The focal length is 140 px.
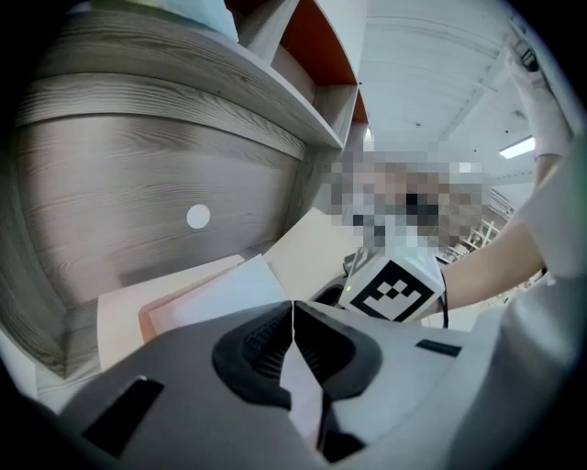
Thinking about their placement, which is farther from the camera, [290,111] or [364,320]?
[290,111]

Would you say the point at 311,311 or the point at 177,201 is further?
the point at 177,201

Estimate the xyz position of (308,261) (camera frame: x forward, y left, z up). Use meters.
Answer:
(0.310, -0.035, -0.062)

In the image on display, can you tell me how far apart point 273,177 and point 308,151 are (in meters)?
0.146

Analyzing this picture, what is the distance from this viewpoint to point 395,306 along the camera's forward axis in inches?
3.54

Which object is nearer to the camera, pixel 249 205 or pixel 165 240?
pixel 165 240

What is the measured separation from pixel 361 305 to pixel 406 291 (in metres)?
0.038

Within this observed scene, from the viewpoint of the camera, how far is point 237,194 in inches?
11.64

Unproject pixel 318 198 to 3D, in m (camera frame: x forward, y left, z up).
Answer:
(0.411, -0.078, 0.108)

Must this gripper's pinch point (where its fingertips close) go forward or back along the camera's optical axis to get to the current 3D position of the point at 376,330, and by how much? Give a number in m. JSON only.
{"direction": "back", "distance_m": 0.055}

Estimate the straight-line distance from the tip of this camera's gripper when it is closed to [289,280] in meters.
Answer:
0.182

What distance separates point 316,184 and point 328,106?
0.248m

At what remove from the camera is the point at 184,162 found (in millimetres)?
179

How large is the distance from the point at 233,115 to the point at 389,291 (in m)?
0.329

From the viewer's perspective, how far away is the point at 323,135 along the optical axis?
0.913 feet

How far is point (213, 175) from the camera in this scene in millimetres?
232

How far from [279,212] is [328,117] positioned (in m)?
0.338

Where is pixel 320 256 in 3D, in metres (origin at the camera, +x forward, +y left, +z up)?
(0.314, -0.063, -0.053)

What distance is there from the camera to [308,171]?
0.410 m

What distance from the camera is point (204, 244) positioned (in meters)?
0.276

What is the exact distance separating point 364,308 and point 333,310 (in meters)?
0.037

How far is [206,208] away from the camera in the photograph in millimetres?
250

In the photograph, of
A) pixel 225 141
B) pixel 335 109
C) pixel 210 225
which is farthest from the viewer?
pixel 335 109

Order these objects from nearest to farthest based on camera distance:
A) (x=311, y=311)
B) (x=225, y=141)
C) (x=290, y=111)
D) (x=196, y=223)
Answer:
(x=311, y=311) < (x=290, y=111) < (x=225, y=141) < (x=196, y=223)

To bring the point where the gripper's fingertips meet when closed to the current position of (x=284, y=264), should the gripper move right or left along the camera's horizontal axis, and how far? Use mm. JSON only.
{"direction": "left", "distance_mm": 28}

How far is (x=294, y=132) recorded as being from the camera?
30.4cm

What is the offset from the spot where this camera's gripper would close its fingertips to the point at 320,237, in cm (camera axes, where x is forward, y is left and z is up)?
(24.0, -6.2, 4.5)
